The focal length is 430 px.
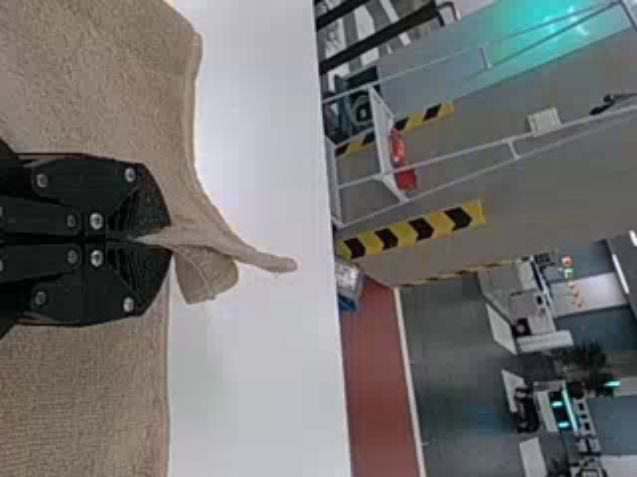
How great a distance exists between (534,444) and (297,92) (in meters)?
7.411

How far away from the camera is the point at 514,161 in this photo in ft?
6.516

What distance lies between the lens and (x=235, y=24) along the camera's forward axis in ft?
1.586

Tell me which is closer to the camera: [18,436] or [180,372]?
[18,436]

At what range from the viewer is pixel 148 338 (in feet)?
0.842

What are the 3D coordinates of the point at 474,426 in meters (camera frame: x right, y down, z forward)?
(1.444, 1.741, 3.986)

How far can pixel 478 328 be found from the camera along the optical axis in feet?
17.460

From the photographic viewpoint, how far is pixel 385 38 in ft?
6.822

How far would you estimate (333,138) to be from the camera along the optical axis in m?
2.687

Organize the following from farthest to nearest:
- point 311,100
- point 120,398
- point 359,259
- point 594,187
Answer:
point 359,259 > point 594,187 > point 311,100 > point 120,398

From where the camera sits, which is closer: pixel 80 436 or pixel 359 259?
pixel 80 436

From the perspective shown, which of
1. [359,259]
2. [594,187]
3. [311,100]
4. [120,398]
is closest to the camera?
[120,398]

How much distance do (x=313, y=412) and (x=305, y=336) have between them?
0.070 metres

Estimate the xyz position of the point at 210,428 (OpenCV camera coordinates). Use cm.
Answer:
(-7.5, 13.2, 29.8)

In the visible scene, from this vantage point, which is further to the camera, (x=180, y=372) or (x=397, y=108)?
(x=397, y=108)

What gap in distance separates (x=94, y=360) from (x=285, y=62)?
0.452 m

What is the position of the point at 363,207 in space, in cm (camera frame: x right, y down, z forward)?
(23.9, -16.5, 232.4)

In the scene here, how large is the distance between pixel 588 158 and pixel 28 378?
2127mm

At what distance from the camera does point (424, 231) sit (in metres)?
2.177

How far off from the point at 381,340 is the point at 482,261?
0.783 meters

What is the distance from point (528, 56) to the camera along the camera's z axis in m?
2.134

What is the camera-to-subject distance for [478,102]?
2216 mm

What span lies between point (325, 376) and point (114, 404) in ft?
0.799
